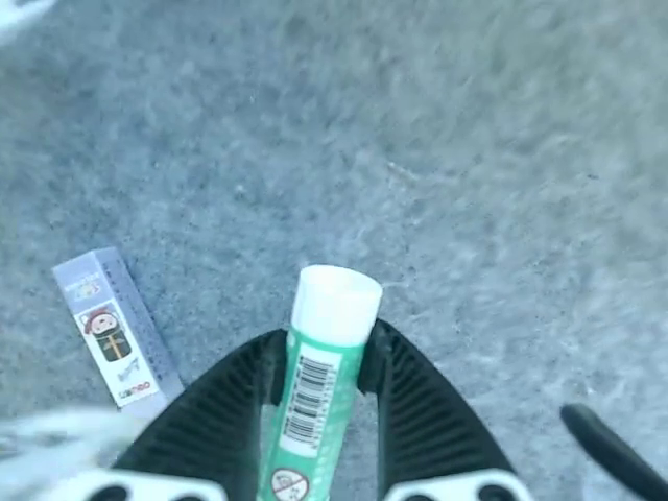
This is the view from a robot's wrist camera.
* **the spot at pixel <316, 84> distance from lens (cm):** 15.8
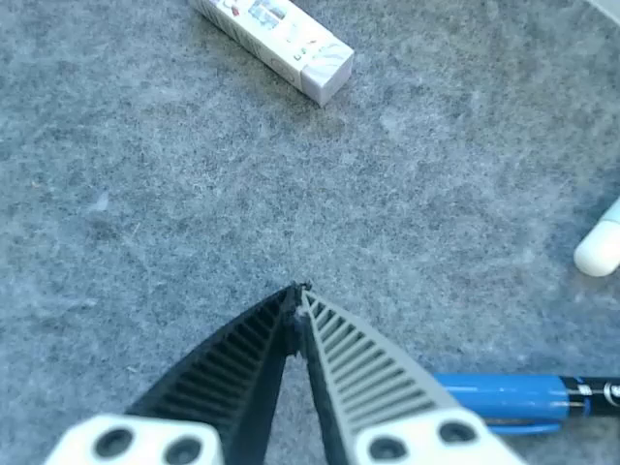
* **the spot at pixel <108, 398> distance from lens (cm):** 14.2
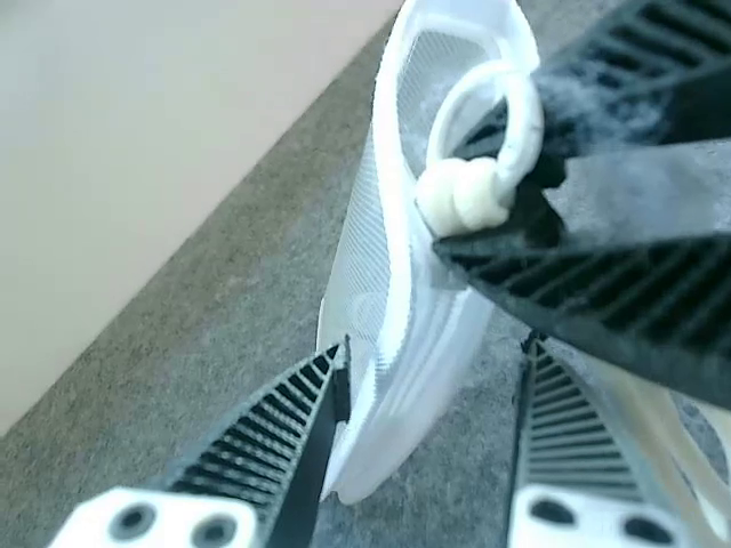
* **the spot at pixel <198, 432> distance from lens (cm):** 34.2
